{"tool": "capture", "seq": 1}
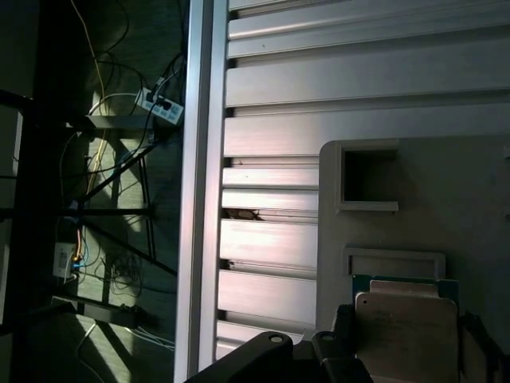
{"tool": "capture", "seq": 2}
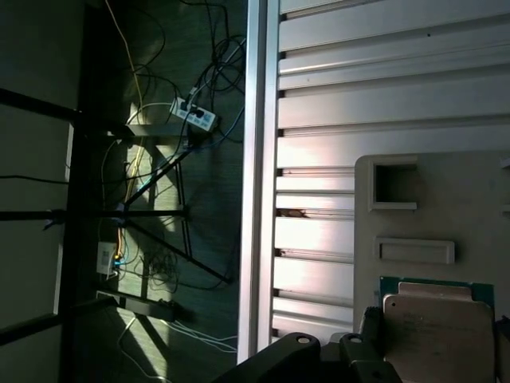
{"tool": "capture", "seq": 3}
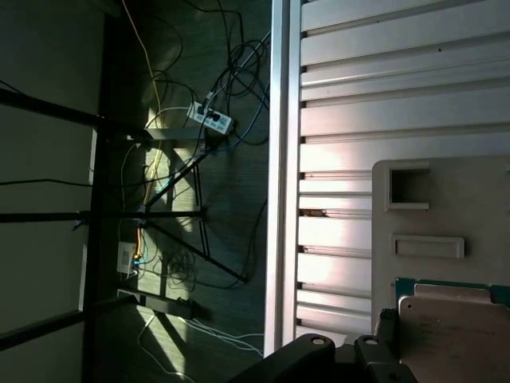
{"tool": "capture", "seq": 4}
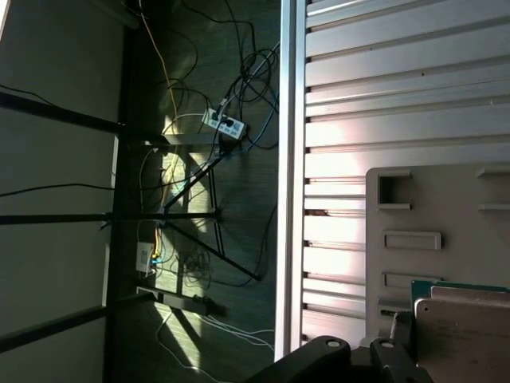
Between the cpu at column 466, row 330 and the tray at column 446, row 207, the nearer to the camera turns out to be the cpu.
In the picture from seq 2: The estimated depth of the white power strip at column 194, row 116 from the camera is 1.23 m.
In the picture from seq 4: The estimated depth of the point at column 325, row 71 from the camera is 0.37 m.
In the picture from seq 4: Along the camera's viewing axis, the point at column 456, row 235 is 0.26 m out.
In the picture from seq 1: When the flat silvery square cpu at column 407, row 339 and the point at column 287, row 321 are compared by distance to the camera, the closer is the flat silvery square cpu at column 407, row 339.
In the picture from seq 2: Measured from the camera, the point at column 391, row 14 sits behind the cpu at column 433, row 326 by 0.16 m.
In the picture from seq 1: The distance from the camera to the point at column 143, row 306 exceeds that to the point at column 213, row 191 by 0.83 m.
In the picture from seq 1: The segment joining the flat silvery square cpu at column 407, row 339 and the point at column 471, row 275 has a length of 0.09 m.
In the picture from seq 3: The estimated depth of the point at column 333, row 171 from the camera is 0.34 m.
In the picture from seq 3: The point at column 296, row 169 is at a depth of 0.36 m.
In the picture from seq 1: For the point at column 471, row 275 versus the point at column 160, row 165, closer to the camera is the point at column 471, row 275.
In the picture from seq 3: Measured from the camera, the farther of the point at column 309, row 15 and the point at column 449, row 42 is the point at column 309, row 15.
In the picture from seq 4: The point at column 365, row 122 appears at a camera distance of 0.36 m.
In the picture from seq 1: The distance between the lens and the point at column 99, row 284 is 1.11 m.
